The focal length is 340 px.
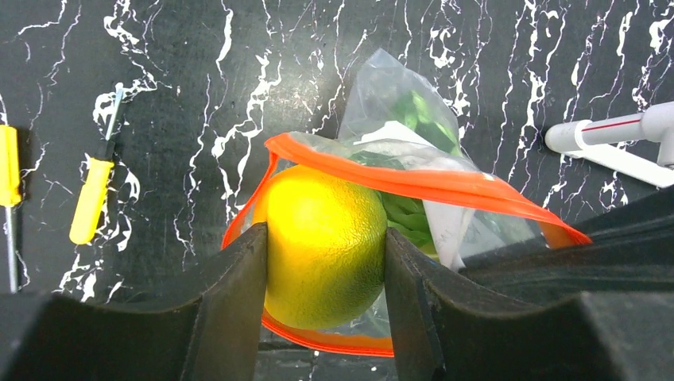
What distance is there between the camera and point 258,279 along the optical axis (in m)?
0.123

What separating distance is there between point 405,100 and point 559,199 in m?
0.251

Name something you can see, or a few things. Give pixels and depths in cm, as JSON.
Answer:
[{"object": "red-orange zipper", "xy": [445, 185], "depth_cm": 10.6}, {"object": "yellow-green round fruit", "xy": [318, 215], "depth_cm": 12.7}]

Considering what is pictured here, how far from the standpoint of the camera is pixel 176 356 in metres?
0.060

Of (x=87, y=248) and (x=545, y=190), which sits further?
(x=545, y=190)

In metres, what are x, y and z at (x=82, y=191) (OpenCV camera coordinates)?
(-0.224, -0.002, 0.305)

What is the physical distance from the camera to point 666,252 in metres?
0.085

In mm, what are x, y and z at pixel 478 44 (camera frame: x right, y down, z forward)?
(165, -167, 382)

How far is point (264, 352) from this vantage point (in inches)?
15.24

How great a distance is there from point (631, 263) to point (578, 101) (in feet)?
1.401

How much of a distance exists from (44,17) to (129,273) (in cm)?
24.0

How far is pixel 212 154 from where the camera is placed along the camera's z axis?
1.111 ft

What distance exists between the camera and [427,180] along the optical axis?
0.357 ft

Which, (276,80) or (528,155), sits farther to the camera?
(528,155)

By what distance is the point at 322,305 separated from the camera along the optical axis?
13.0 cm

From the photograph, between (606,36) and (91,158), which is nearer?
(91,158)

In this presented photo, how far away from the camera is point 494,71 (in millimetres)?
392

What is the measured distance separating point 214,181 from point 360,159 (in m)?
0.248
